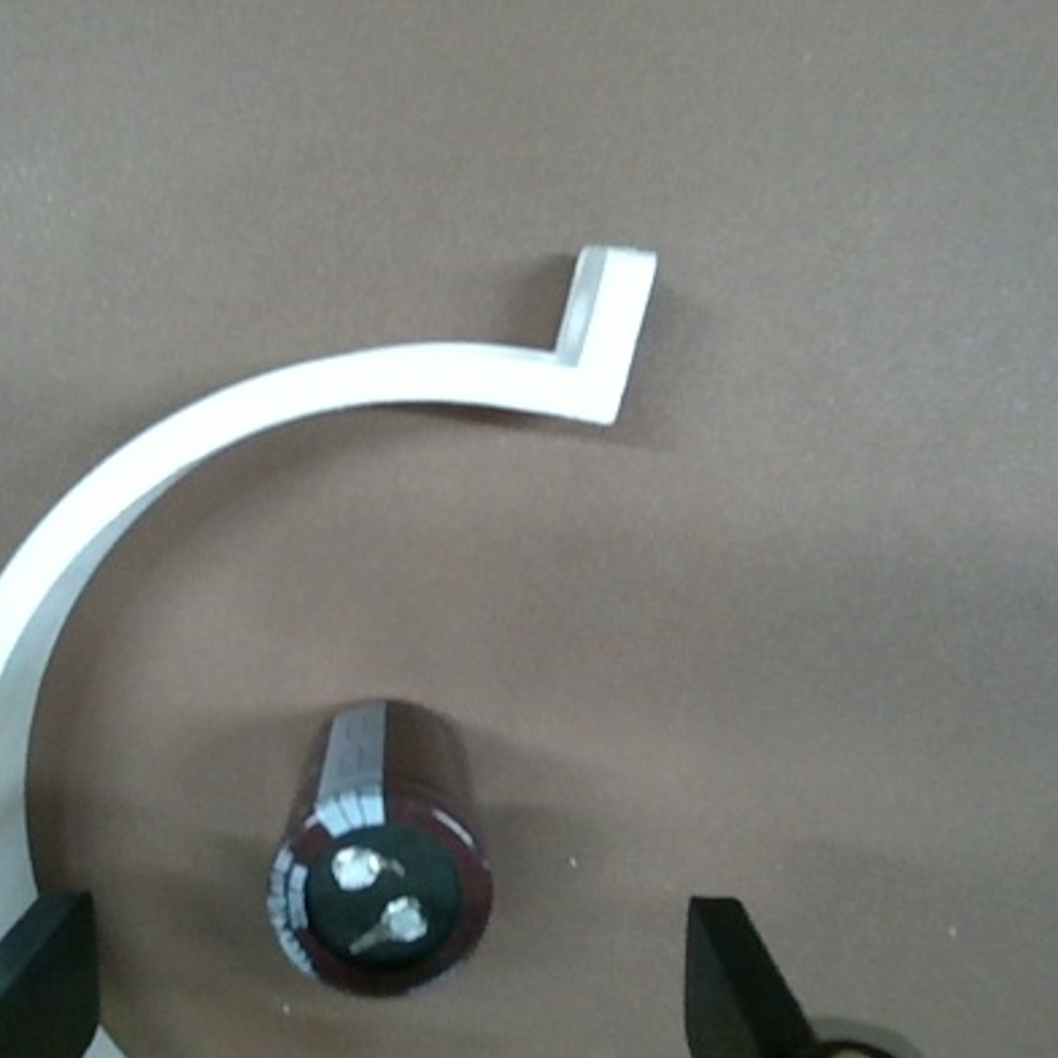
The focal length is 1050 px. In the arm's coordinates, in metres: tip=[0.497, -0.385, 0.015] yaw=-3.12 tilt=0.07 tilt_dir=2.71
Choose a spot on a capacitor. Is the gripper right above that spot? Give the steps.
Capacitor: pixel (379, 878)
Where the gripper would land: (391, 901)
Error right in the image ≈ 0.000 m
Error up in the image ≈ 0.025 m
Image right, in the arm's axes = (cos(yaw), sin(yaw)) = (cos(-3.12), sin(-3.12)) = (-1.000, -0.022)
Image up, in the arm's axes = (-sin(yaw), cos(yaw)) = (0.022, -1.000)
Move = error right × image right + error up × image up = 0.000 × (-1.000, -0.022) + 0.025 × (0.022, -1.000) = (0.001, -0.025) m
Target = tip + move = (0.497, -0.385) + (0.001, -0.025) = (0.498, -0.410) m
Length of the move = √(0.001² + (-0.025)²) = 0.025 m
Lined up (within 0.02 m)? 0.025 ≥ 0.02, so no
